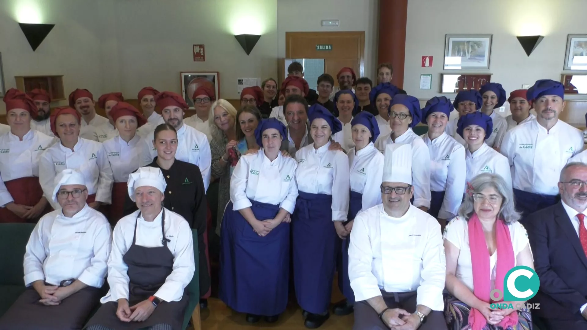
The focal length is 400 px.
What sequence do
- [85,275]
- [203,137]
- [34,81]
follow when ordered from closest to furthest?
[85,275] < [203,137] < [34,81]

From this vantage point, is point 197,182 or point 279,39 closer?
point 197,182

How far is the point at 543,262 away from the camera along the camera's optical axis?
6.93 ft

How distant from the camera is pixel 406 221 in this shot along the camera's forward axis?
82.0 inches

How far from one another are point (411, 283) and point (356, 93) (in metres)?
2.44

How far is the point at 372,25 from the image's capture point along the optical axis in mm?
6434

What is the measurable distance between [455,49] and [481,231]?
509 cm

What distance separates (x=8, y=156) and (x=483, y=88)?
4.17 m

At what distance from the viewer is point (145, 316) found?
2.00 meters

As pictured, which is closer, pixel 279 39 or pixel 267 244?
pixel 267 244

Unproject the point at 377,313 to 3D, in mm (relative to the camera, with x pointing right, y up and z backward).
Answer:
(417, -736, -2002)

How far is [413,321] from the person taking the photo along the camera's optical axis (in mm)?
1904

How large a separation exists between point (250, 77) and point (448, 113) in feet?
14.6

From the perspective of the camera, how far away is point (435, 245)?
2.04 meters

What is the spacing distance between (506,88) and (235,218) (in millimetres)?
5671

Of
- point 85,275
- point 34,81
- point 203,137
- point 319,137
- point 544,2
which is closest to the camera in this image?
point 85,275

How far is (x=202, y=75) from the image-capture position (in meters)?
6.72

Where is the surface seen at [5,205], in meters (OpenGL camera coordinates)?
(-2.18, -0.31, -3.05)

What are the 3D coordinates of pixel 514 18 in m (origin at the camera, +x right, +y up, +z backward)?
(3.44, 2.28, -6.26)

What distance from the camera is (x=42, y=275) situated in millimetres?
2209

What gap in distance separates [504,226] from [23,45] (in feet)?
17.9

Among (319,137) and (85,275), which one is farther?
(319,137)

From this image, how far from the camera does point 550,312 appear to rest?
2.03 meters
